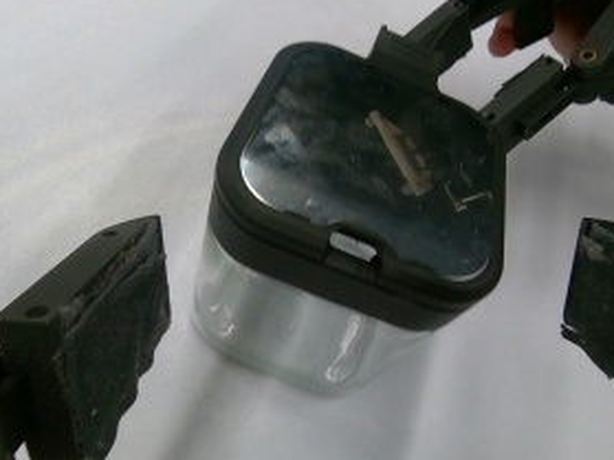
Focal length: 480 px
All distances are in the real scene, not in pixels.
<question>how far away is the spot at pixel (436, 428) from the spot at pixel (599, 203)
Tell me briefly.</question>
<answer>About 7.6in apart.</answer>
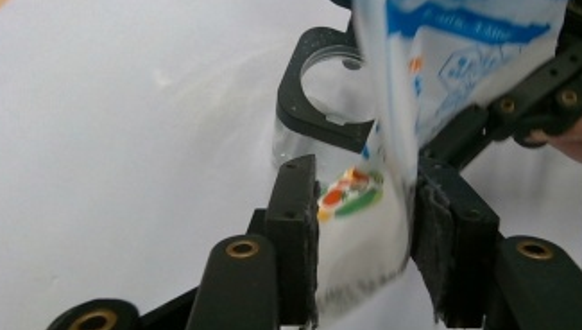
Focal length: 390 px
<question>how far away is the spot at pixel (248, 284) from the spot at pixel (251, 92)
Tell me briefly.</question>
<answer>About 10.6in apart.</answer>
